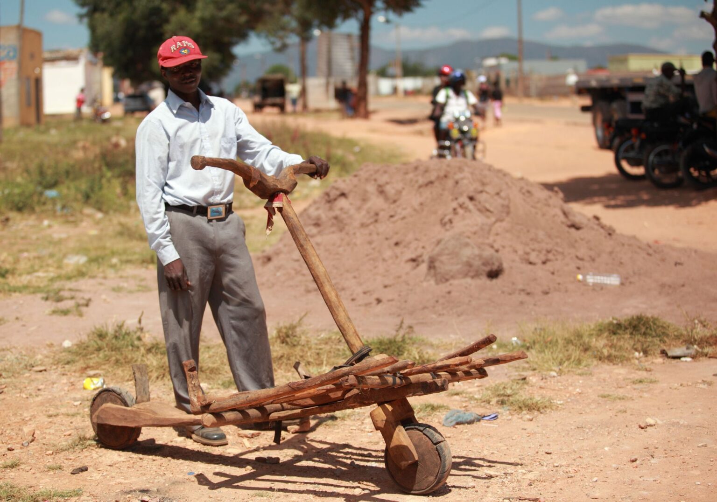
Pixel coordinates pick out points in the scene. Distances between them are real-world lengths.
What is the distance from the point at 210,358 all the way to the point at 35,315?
202cm

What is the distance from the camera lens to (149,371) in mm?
4781

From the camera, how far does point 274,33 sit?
126ft

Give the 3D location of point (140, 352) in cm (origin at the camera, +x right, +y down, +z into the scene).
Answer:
(-145, 68, 500)

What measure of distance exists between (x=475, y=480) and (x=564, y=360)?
1.75m

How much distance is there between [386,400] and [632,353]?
2.54 m

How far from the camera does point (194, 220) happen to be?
3588 mm

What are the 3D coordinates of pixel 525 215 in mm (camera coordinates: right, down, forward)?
(1577, -336, 7070)

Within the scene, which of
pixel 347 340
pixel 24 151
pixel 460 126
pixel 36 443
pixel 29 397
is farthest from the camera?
pixel 24 151

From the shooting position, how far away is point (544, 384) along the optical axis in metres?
4.51

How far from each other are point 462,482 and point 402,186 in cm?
471

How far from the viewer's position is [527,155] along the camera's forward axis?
17516 mm

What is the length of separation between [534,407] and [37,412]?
2.74m

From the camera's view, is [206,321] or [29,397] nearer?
[29,397]

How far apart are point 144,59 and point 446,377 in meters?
38.5

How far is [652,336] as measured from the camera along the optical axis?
5.03 metres

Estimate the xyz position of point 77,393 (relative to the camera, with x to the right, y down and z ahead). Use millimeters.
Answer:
(-1701, 864, 4547)

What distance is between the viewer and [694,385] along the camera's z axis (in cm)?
427

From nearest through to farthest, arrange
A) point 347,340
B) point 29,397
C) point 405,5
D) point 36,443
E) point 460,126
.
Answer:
point 347,340 < point 36,443 < point 29,397 < point 460,126 < point 405,5

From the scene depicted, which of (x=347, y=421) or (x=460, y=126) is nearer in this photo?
(x=347, y=421)

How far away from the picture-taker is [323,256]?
727 cm

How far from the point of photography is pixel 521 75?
44.1 meters

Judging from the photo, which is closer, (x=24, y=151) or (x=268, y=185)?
(x=268, y=185)
